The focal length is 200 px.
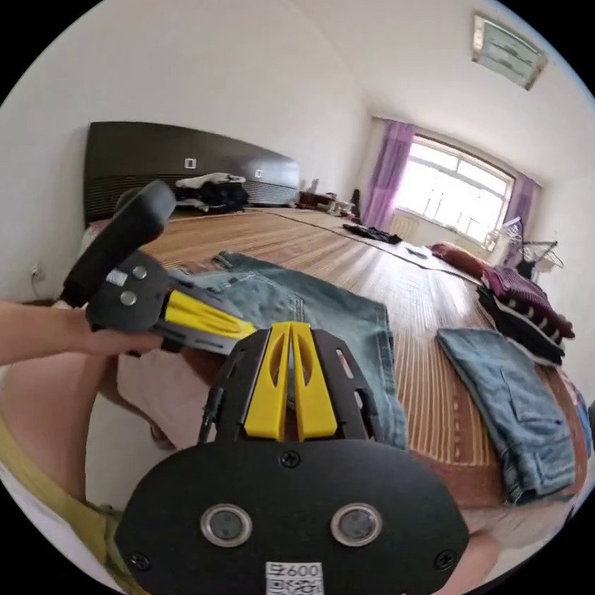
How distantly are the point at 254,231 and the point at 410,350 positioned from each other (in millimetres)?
892

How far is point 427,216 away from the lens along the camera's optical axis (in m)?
4.109

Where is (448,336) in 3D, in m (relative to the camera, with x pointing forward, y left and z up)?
(0.460, -0.423, -0.109)

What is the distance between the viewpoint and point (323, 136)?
8.646 feet

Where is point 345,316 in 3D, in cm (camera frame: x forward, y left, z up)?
(47.5, -11.6, -4.5)

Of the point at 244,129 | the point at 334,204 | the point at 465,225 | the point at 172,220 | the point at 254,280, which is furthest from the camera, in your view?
the point at 465,225

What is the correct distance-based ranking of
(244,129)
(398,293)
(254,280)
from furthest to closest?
(244,129)
(398,293)
(254,280)

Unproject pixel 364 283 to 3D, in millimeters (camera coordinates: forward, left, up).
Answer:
(715, -250, 53)

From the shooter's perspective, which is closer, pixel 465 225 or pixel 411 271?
pixel 411 271

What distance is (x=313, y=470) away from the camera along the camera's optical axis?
0.041 meters

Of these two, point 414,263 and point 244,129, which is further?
point 244,129

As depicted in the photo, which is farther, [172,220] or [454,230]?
[454,230]

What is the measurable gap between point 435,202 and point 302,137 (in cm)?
369.9

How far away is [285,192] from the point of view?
8.223 feet

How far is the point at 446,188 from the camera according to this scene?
362.9 cm

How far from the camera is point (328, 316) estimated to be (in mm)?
456

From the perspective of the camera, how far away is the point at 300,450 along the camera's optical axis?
0.046 m

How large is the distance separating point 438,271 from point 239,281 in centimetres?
123.7

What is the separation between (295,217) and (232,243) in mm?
996

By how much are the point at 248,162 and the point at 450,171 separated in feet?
15.737

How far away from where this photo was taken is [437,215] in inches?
157.21

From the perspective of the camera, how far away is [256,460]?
0.043 m

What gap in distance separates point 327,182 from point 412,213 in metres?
2.439
